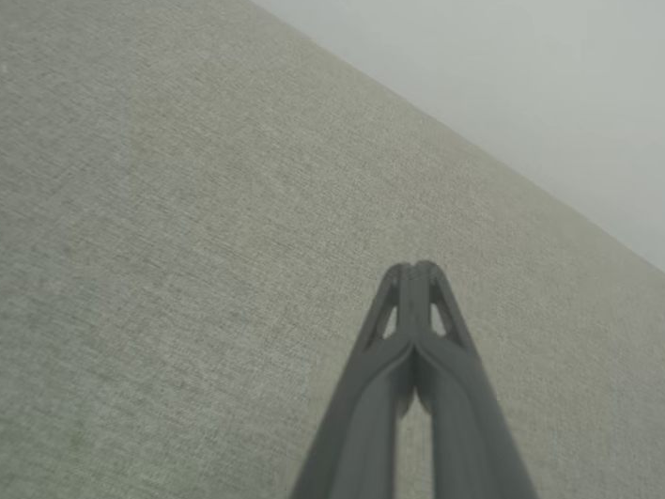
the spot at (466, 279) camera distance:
28.0 cm
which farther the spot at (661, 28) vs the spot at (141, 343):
the spot at (661, 28)
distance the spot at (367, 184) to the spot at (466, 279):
8.9 cm
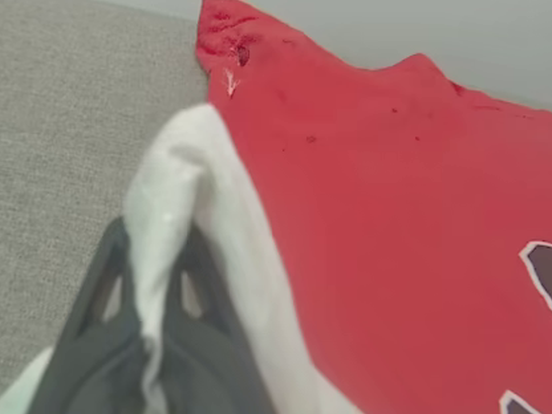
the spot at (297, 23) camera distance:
58.7 cm
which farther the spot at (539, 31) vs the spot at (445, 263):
the spot at (539, 31)
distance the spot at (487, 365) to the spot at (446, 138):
14.7 cm
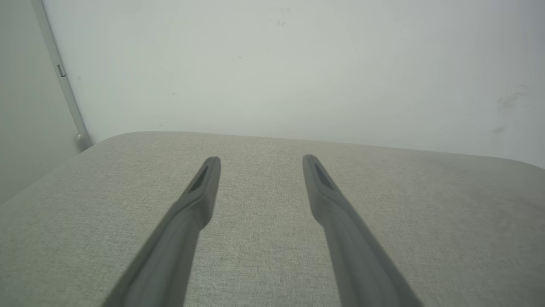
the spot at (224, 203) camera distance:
28.7 cm
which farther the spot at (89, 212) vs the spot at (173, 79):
the spot at (173, 79)
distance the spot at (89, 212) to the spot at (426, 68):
81.1 cm
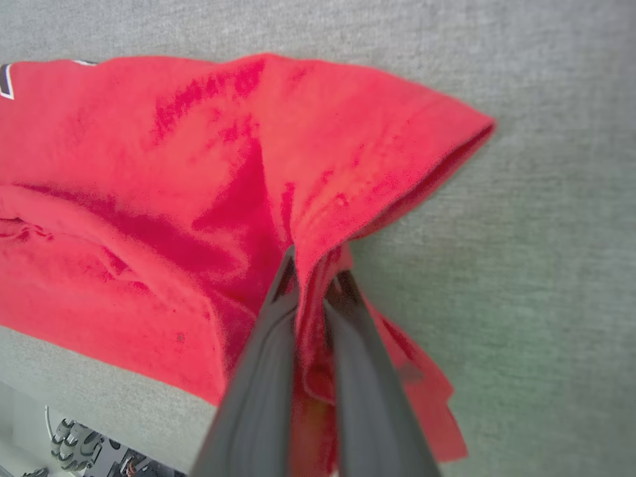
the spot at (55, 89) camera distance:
15.5 cm
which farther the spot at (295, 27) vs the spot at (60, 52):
the spot at (60, 52)
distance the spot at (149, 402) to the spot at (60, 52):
19.2 cm
